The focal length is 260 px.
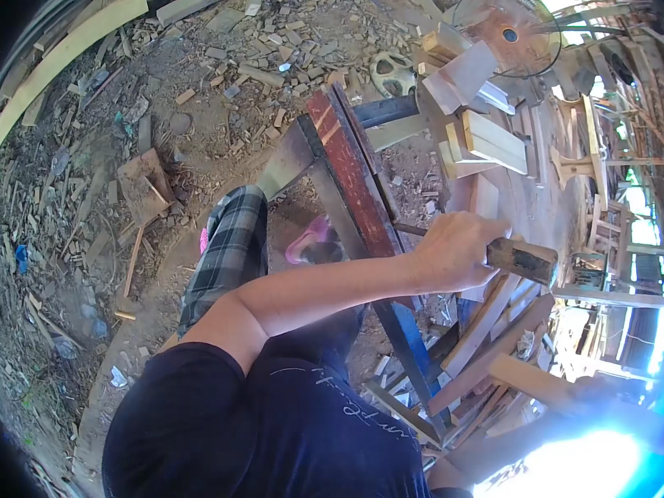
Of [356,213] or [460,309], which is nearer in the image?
[356,213]

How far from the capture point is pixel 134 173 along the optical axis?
0.744 m

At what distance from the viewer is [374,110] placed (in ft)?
1.339

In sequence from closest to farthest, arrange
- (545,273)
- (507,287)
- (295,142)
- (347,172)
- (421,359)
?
(545,273)
(347,172)
(295,142)
(421,359)
(507,287)

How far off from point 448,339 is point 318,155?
19.55 inches

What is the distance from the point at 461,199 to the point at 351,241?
0.258 metres

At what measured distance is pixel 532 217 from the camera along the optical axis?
1.894 metres

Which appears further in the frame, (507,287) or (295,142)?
(507,287)

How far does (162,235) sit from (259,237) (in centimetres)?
60.1

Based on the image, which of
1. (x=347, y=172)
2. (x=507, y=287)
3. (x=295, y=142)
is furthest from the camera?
(x=507, y=287)

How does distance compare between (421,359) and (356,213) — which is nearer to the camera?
(356,213)

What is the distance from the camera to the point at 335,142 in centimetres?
34.1

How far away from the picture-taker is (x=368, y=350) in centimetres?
119.8

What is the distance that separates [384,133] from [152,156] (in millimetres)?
899

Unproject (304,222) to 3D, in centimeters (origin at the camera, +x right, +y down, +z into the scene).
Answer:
(-11.4, -10.9, 103.8)

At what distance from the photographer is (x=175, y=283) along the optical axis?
2.768ft

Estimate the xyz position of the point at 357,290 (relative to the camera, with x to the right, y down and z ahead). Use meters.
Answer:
(0.025, 0.042, 0.255)

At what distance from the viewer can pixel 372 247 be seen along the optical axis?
39.0 centimetres

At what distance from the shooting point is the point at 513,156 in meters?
0.490

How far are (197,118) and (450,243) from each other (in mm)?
1068

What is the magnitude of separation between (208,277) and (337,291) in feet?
1.026

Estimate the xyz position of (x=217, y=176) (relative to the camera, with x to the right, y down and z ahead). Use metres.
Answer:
(-0.458, -0.285, 0.911)

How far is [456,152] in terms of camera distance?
430 millimetres
